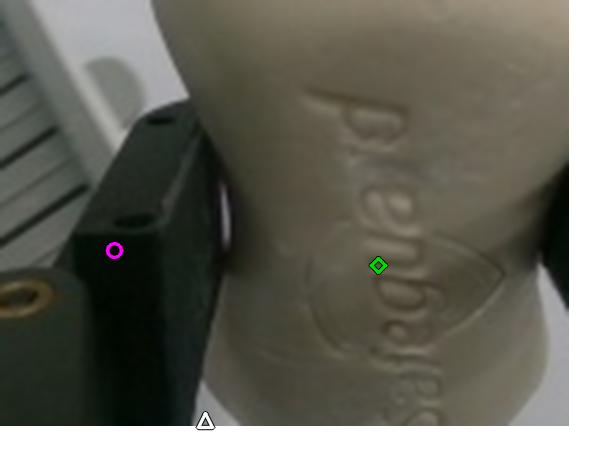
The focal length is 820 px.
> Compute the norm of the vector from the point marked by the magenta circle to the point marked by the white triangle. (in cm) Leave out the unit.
13.7
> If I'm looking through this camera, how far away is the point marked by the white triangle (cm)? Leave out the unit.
20.6
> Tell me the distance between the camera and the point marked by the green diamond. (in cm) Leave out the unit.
9.4
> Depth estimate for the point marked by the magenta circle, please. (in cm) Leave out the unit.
7.7
